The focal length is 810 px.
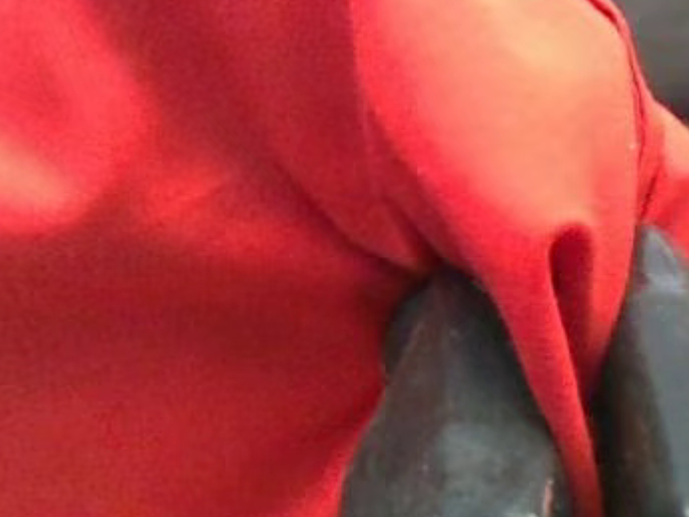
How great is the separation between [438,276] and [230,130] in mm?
28

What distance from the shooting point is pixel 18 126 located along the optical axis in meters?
0.09

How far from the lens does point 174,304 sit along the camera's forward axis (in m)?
0.09

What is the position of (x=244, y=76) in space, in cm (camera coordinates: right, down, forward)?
(-1.0, -1.8, 8.3)

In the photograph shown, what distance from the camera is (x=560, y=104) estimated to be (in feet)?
0.23

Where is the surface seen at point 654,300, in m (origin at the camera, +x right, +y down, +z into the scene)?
(0.026, 0.003, 0.065)

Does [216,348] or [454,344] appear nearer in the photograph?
[454,344]

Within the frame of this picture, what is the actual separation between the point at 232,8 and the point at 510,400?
4.6 centimetres

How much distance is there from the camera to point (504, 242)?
2.38 inches

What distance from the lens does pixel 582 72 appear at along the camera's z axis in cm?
7.7

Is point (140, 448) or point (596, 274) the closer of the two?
point (596, 274)

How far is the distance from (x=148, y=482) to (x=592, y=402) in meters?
0.06

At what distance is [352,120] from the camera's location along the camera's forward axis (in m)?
0.08

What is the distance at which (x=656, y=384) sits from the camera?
0.06 m

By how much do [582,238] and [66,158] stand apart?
0.182ft

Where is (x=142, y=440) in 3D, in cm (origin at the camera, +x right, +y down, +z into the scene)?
(-2.3, 2.1, 9.6)

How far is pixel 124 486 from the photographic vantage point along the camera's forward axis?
0.318 feet

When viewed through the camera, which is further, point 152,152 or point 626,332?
point 152,152

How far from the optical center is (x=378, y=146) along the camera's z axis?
7.3 cm
